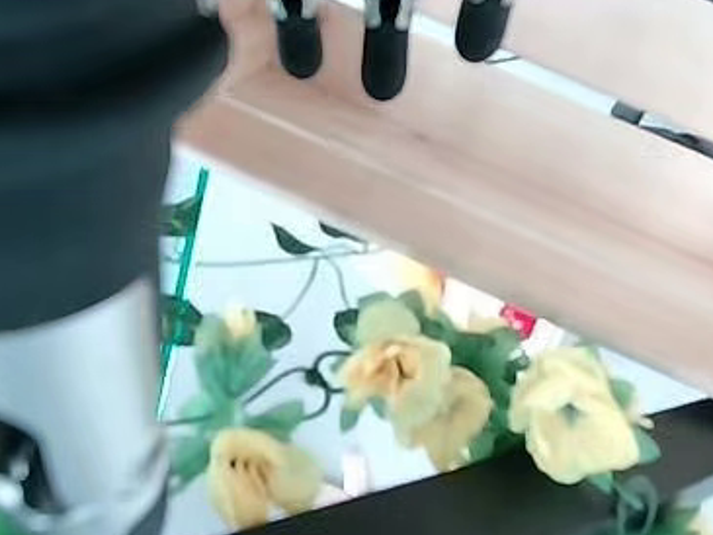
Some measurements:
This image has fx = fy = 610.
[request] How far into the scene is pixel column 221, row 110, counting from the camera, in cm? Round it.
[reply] About 26 cm from the camera.
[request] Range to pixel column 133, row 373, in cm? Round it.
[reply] Maybe 7 cm.
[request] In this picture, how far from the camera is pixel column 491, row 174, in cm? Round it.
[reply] Estimated at 31 cm.
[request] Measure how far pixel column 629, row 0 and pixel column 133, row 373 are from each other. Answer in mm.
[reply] About 291 mm.
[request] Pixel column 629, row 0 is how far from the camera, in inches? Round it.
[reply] I'd say 11 in.
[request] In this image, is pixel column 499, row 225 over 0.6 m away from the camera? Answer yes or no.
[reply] No
